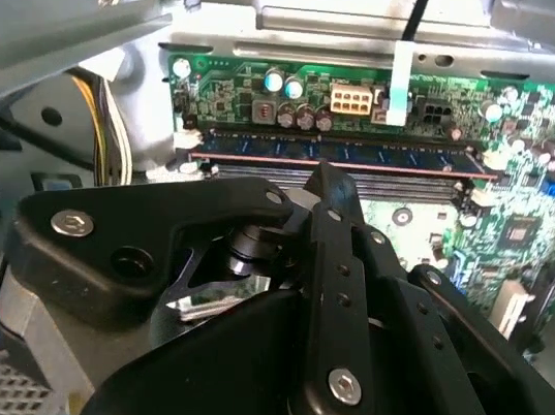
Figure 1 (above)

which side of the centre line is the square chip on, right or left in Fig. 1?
right
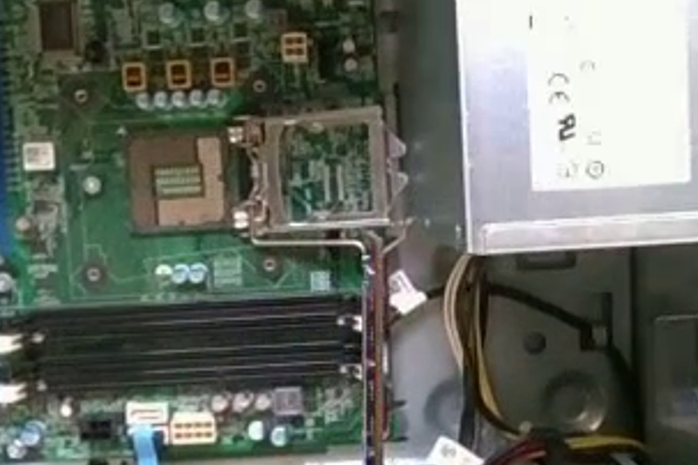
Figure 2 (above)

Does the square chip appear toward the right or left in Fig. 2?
left
